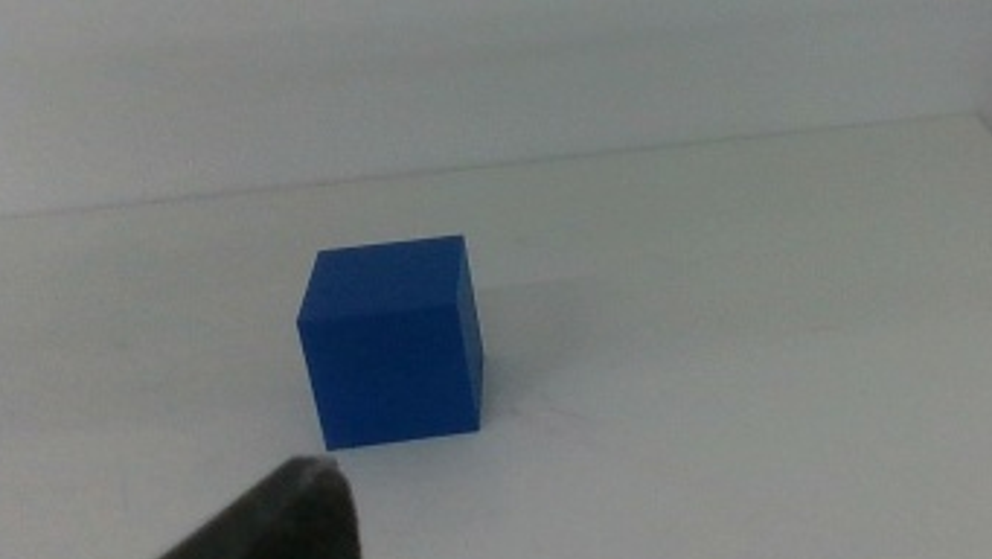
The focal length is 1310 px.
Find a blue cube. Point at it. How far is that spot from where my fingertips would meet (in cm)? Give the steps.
Where the fingertips would meet: pixel (751, 556), depth ~ 11.9 cm
Blue cube: pixel (391, 339), depth ~ 43.3 cm
Ahead = object depth - fingertip depth = 43.3 - 11.9 = 31.4 cm
Right of the fingertips ~ -9.9 cm
Down from the fingertips ~ 1.3 cm
Distance = sqrt(ahead**2 + right**2 + down**2) = sqrt(31.4**2 + (-9.9)**2 + 1.3**2) = 32.9 cm
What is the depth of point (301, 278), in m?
0.570
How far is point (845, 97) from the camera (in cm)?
67.4
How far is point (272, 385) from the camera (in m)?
0.490
